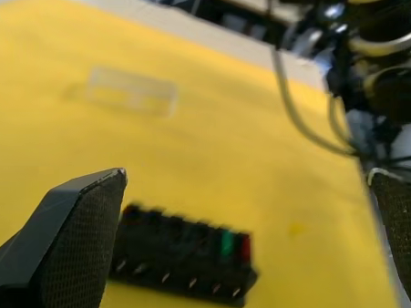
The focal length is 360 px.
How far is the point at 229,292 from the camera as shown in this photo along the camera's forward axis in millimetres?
225

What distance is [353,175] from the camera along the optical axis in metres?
0.367

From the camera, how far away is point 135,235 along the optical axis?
21.7 cm

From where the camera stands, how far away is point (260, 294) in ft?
0.810

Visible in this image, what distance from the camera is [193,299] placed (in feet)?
0.756

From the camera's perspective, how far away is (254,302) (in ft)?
0.791

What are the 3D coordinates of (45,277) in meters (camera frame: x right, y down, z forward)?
(-0.026, 0.020, 0.059)

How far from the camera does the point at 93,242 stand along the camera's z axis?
0.257ft

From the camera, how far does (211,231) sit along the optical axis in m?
0.239

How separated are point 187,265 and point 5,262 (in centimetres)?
17.0

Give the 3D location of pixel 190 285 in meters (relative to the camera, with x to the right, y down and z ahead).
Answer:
(-0.009, 0.081, 0.223)

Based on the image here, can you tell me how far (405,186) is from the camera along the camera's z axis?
0.084 metres

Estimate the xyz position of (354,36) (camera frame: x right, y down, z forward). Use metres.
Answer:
(0.138, -0.108, 0.327)
